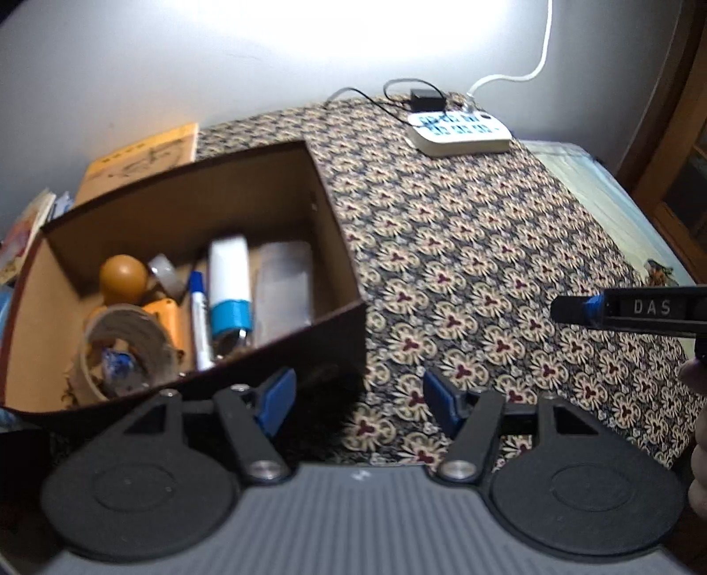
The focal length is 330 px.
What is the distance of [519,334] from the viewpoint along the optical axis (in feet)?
0.981

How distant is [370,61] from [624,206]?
0.734m

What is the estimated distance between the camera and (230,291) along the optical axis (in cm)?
29.2

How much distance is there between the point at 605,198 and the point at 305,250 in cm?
79.3

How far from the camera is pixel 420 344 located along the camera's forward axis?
292 mm

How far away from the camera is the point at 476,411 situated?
0.288 ft

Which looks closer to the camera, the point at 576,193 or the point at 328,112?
the point at 328,112

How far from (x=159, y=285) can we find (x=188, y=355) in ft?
0.328

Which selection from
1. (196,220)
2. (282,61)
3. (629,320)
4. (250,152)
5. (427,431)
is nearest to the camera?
(629,320)

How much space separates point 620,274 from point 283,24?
0.678 metres

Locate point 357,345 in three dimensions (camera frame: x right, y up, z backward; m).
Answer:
(-0.005, -0.034, -0.219)

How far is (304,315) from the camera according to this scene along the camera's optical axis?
0.902ft

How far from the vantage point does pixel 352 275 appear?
0.199m

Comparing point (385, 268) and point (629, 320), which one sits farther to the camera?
point (385, 268)

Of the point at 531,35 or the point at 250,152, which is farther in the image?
the point at 531,35

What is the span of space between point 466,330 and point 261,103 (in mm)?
555

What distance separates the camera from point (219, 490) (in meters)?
0.050

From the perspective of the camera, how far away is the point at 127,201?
26.0cm

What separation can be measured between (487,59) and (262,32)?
1.654 feet

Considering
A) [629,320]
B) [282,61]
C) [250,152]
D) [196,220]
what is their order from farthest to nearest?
1. [282,61]
2. [196,220]
3. [250,152]
4. [629,320]

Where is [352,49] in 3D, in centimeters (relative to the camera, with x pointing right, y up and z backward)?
(-2.3, 47.4, -50.8)

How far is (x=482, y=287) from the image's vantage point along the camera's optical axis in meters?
0.330

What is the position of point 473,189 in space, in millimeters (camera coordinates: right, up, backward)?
(150, 145, -425)
